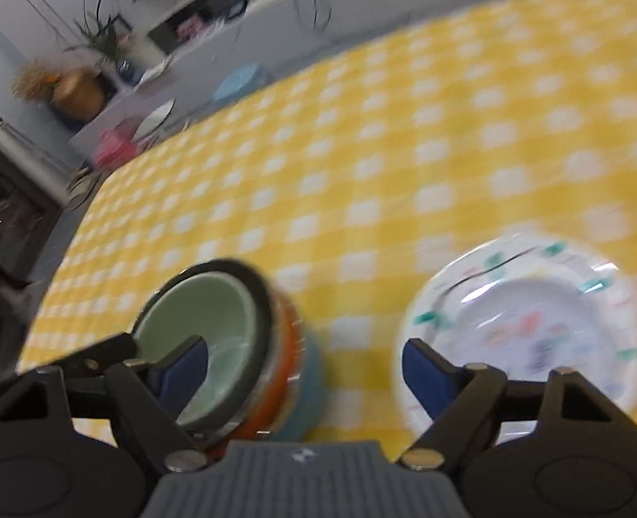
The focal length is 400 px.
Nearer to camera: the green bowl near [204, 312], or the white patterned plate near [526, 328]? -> the white patterned plate
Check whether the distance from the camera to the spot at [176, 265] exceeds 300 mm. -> yes
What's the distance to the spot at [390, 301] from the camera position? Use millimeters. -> 296 mm
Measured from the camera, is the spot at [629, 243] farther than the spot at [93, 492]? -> yes
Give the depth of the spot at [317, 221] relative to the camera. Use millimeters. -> 384 mm
